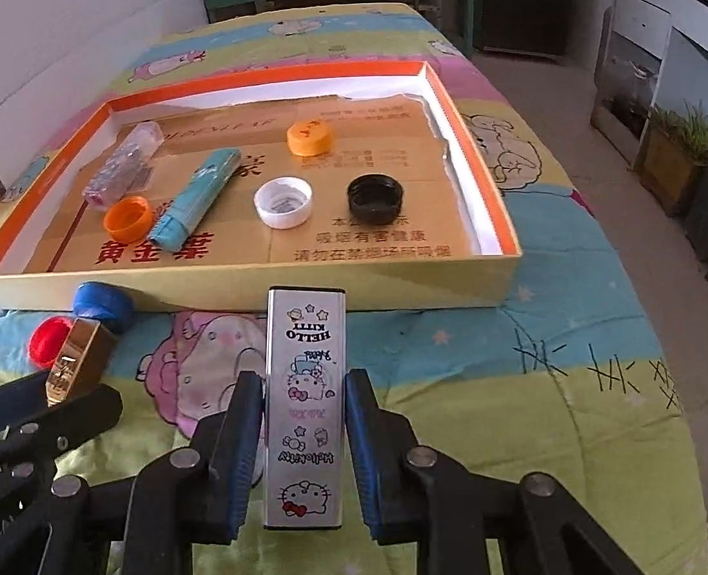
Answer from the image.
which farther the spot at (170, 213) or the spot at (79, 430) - the spot at (170, 213)
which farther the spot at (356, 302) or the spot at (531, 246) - the spot at (531, 246)
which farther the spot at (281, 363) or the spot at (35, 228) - the spot at (35, 228)
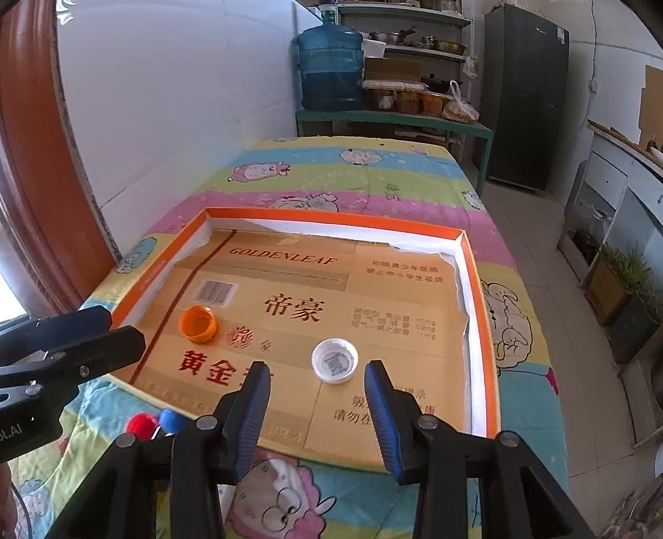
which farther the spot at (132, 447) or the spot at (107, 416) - the spot at (107, 416)
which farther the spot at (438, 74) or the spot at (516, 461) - the spot at (438, 74)
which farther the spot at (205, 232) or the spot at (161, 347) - the spot at (205, 232)
